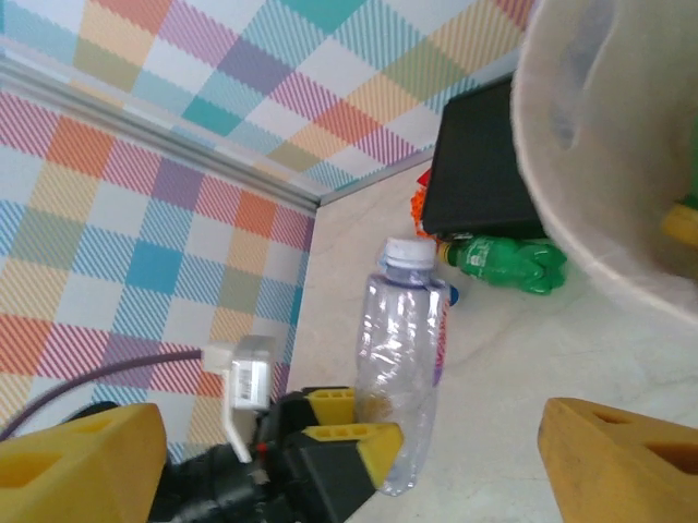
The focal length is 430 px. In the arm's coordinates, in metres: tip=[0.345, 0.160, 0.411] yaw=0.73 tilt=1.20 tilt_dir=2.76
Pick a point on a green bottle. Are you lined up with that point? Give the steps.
Green bottle: at (507, 264)
Where the gripper would land if lowered straight down: right of the picture
Offset right in the picture ≈ -0.124 m
Offset up in the picture ≈ 0.223 m
Picture right, in the arm's axes = (cos(yaw), sin(yaw)) = (cos(0.73), sin(0.73)) = (0.745, 0.667)
Picture up, in the arm's axes = (-sin(yaw), cos(yaw)) = (-0.667, 0.745)
Move = offset right × picture right + offset up × picture up = -0.124 × (0.745, 0.667) + 0.223 × (-0.667, 0.745) = (-0.241, 0.083) m
Target = tip + move = (0.345, 0.160) + (-0.241, 0.083) = (0.104, 0.243) m
Length of the move = √((-0.241)² + 0.083²) = 0.255 m
Lined up (within 0.02 m)? 0.255 ≥ 0.02, so no
